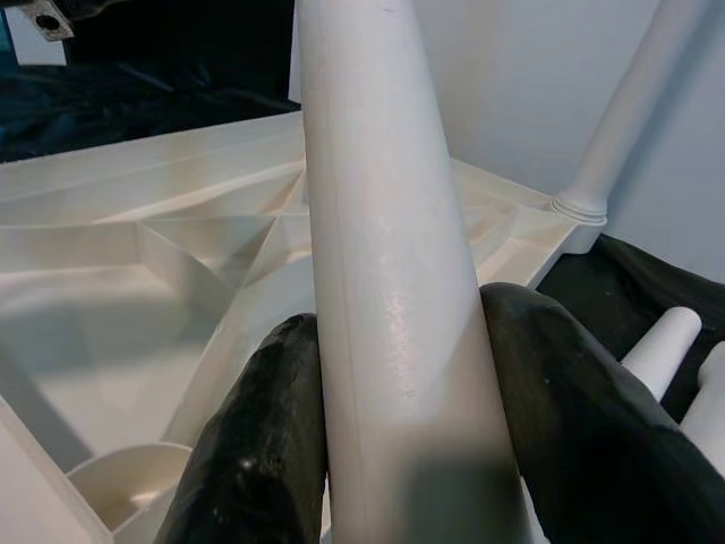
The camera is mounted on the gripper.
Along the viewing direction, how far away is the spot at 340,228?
92 millimeters
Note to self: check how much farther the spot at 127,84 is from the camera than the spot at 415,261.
703 millimeters
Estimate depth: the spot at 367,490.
72 millimeters
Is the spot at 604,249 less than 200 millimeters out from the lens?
No
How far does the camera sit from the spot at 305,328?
86 millimeters
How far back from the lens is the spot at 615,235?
559 millimeters
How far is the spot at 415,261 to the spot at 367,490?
39 millimeters
